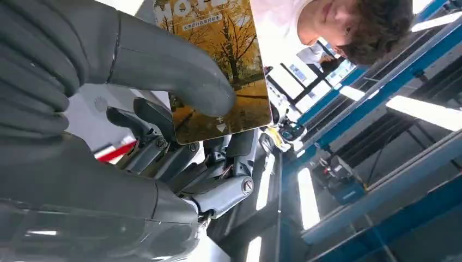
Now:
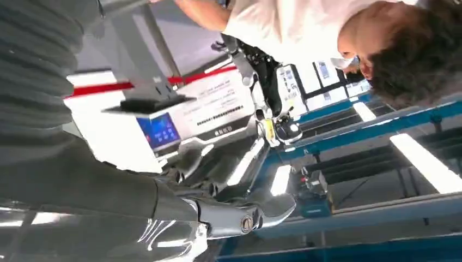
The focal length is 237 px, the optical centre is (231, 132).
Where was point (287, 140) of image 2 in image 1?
[295, 139]
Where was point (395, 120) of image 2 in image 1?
[383, 89]
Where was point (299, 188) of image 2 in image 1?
[326, 180]
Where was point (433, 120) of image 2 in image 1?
[416, 75]
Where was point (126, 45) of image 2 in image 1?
[128, 108]
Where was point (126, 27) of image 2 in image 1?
[123, 93]
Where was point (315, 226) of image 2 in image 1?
[356, 211]
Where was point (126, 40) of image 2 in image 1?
[127, 104]
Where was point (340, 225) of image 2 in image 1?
[379, 199]
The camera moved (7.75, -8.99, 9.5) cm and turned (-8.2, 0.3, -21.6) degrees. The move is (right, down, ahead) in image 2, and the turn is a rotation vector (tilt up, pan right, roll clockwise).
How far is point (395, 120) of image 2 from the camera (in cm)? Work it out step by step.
In image 1: (383, 89)
Lens distortion: small
Without the rotation = (383, 89) rotated by (8.2, -0.3, 21.6) degrees = (396, 115)
Shift in y = 115 - 120 = -5 px, too small to triangulate
Depth ≈ 320.9 cm
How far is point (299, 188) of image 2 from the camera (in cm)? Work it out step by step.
In image 1: (326, 180)
Lens distortion: small
Without the rotation = (326, 180) rotated by (8.2, -0.3, 21.6) degrees = (305, 176)
Shift in y = 176 - 188 = -12 px
Pixels from centre = 176 - 132 = 44 px
Depth = (focal length × move down - pixels from centre × move ahead) / shift = (237 × (-8.99) - 44 × 9.5) / (-12) = (-2130.63 - 418) / (-12) = -2548.63 / (-12) = 212.4 cm
